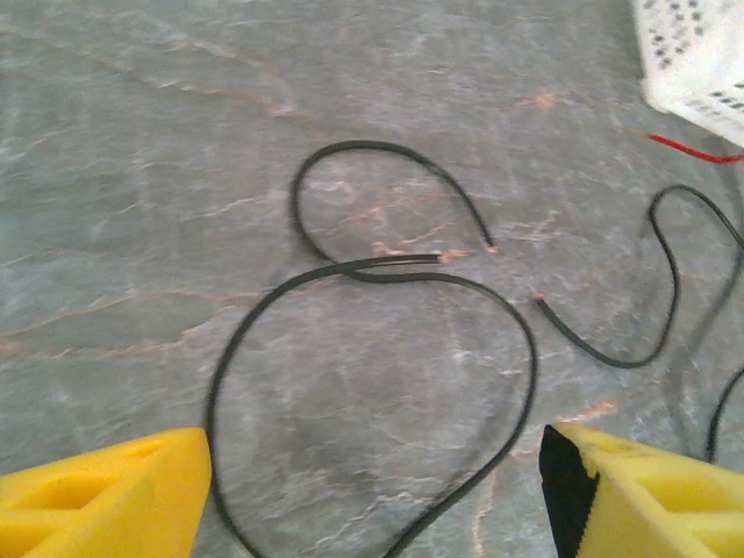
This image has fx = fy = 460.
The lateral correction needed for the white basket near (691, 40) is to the right.
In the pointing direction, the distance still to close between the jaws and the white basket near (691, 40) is 24.1 centimeters.
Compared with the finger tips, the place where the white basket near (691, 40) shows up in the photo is higher.
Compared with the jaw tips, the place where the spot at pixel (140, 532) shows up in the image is lower.
